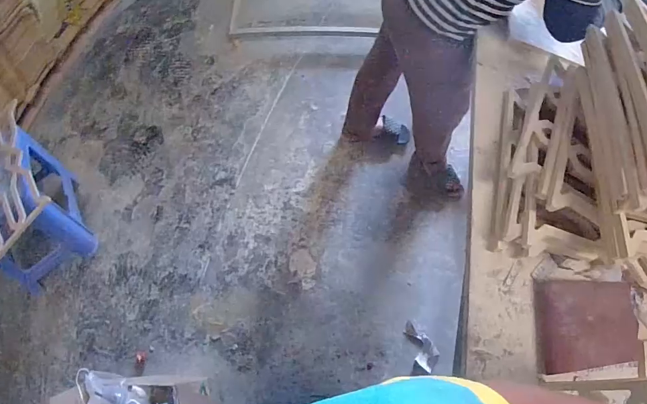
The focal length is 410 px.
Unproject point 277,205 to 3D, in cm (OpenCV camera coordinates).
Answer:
(-16.8, 1.2, 148.4)

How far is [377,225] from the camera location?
4.891 feet

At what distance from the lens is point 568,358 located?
50.7cm

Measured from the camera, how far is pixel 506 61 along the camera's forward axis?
2.526 ft

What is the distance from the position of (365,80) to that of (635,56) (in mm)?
1010

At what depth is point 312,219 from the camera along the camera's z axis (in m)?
1.475

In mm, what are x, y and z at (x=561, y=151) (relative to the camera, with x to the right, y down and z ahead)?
(366, -87, 564)

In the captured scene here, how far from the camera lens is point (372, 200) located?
151.9 centimetres

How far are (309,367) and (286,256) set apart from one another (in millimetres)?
378

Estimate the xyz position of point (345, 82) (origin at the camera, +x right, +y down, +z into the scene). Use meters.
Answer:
(0.074, -0.514, 1.736)

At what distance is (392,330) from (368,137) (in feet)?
2.353

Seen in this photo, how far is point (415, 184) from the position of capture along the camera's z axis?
5.096 feet

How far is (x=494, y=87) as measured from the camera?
72.7 centimetres

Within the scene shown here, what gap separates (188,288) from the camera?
1338 millimetres

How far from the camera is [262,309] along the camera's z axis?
1.325 metres

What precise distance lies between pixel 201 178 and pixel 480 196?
112.5cm
